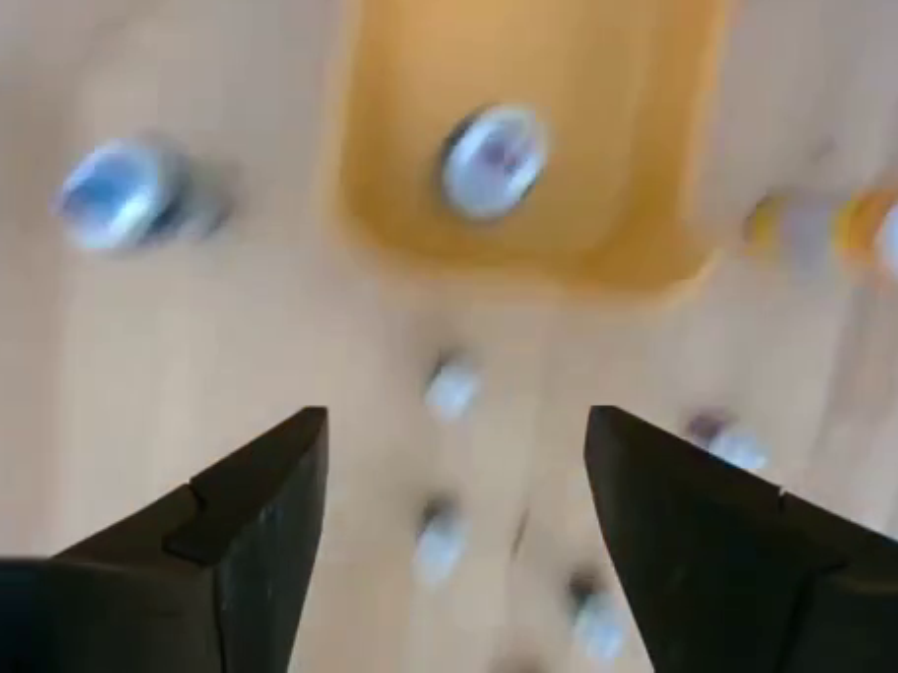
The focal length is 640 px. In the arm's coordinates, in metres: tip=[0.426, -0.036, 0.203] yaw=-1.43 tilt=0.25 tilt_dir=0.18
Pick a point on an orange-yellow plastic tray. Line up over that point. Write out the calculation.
Orange-yellow plastic tray: at (581, 42)
Spot straight below the gripper: (411, 323)
Offset right in the picture ≈ 0.076 m
Offset up in the picture ≈ 0.130 m
Picture right, in the arm's axes = (cos(yaw), sin(yaw)) = (cos(-1.43), sin(-1.43)) = (0.140, -0.990)
Picture up, in the arm's axes = (-sin(yaw), cos(yaw)) = (0.990, 0.140)
Move = offset right × picture right + offset up × picture up = 0.076 × (0.140, -0.990) + 0.130 × (0.990, 0.140) = (0.139, -0.057) m
Target = tip + move = (0.426, -0.036) + (0.139, -0.057) = (0.565, -0.093) m
Distance to move = √(0.139² + (-0.057)²) = 0.150 m
Lined up before the move (within 0.02 m)? 0.150 ≥ 0.02, so no
